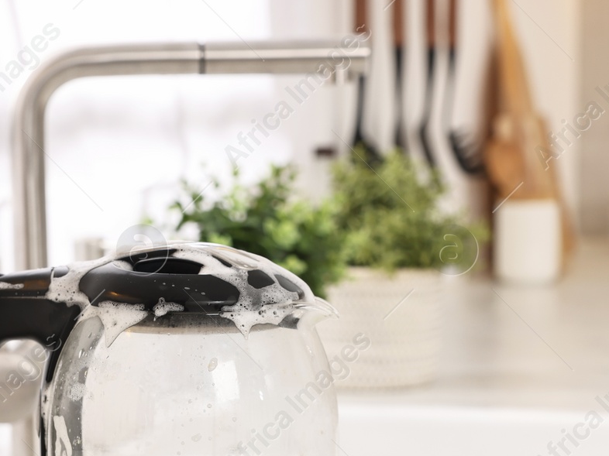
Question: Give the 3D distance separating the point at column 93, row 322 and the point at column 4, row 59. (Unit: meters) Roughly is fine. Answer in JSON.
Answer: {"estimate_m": 0.6}

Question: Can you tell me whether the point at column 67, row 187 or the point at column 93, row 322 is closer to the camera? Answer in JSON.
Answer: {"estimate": "point at column 93, row 322"}

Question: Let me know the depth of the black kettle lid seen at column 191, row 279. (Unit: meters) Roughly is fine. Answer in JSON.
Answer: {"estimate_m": 1.0}

